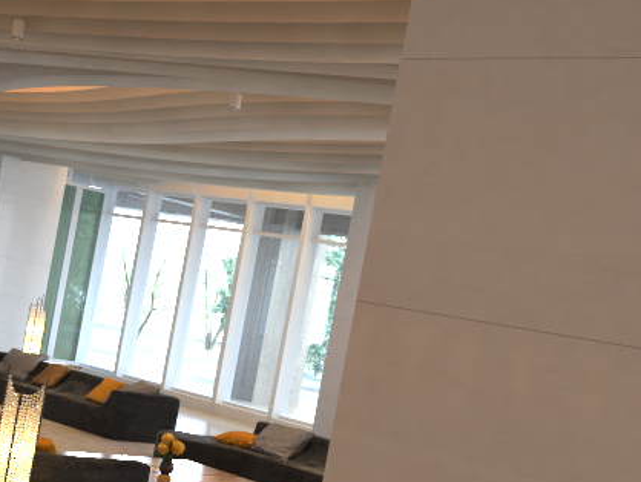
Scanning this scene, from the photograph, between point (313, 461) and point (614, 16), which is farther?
point (313, 461)

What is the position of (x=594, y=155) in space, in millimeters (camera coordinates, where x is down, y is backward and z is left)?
(-189, -3017, -608)

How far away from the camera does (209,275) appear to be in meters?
22.8

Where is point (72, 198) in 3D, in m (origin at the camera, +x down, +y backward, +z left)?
(-0.72, -24.45, 4.34)

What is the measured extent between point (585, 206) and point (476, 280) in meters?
0.34

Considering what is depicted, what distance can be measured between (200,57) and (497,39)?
23.5 ft

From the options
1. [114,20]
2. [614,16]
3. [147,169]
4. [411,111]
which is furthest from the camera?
[147,169]

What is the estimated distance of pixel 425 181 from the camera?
3372 mm

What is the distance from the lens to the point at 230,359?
22.0 metres

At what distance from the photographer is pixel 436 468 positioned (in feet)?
10.4

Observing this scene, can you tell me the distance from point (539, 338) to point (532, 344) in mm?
21

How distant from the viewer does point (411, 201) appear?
339 centimetres

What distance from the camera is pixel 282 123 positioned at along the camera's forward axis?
529 inches

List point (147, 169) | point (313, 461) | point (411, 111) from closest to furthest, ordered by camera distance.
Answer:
point (411, 111) < point (313, 461) < point (147, 169)

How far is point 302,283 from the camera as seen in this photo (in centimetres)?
2105

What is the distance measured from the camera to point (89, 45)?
10626mm

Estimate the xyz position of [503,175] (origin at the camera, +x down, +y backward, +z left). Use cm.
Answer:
(-15, -320, -43)

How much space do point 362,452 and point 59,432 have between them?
12.7m

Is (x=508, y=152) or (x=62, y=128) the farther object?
(x=62, y=128)

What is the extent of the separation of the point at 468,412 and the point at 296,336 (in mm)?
17956

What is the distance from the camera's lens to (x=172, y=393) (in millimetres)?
22664

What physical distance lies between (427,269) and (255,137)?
11.0 meters

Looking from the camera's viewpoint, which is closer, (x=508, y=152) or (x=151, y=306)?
(x=508, y=152)
